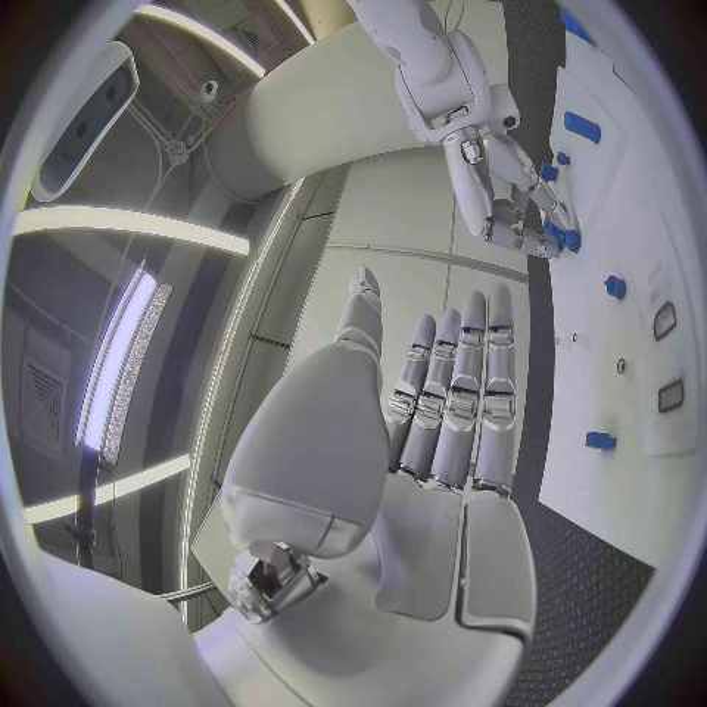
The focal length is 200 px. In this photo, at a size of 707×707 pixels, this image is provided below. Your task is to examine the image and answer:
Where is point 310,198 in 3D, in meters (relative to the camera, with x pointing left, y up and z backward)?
(0.556, 1.496, -2.021)

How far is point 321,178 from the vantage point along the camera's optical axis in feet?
6.67

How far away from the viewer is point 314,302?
1.24 meters

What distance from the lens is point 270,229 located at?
5.335 ft

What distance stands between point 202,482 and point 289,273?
6.381 ft

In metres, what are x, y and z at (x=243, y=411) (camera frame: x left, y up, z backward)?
(1.130, -0.427, -1.776)

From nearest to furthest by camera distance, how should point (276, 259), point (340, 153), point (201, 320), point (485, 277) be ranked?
point (485, 277) < point (340, 153) < point (201, 320) < point (276, 259)

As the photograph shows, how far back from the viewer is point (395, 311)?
1.03 meters

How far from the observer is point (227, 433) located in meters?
1.79

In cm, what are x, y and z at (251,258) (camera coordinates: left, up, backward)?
(94.8, 70.9, -155.4)

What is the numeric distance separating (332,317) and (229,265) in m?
1.33

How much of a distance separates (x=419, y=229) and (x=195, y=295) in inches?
75.55

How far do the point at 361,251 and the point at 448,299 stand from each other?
58.1 cm

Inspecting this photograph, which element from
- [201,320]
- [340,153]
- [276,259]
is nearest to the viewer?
[340,153]

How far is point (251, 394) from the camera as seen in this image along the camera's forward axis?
1778mm

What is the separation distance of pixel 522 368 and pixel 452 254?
59.8 cm

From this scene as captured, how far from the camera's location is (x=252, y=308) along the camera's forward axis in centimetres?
180.5

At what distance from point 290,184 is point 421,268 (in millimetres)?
1603

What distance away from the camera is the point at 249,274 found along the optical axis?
1553mm

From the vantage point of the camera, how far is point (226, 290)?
1.57 m

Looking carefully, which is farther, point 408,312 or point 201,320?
point 201,320

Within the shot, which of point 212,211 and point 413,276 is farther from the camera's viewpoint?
point 212,211

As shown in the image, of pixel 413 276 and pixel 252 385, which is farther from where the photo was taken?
pixel 252 385
